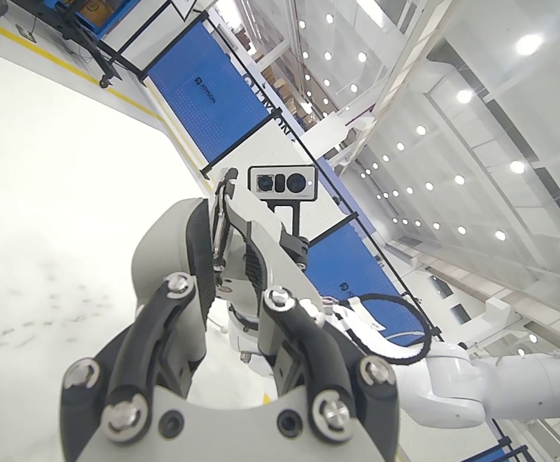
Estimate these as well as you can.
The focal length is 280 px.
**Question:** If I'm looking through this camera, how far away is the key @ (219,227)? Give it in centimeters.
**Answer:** 15.4 centimeters or so.

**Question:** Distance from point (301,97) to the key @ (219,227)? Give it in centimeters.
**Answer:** Roughly 660.0 centimeters in a straight line.

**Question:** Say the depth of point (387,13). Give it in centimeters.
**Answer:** Looks like 407.4 centimeters.

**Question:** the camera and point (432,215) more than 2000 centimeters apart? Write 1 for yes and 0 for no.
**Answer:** 0

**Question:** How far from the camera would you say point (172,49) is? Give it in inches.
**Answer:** I'd say 129.7 inches.

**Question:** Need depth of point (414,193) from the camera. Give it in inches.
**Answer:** Depth: 249.2 inches.

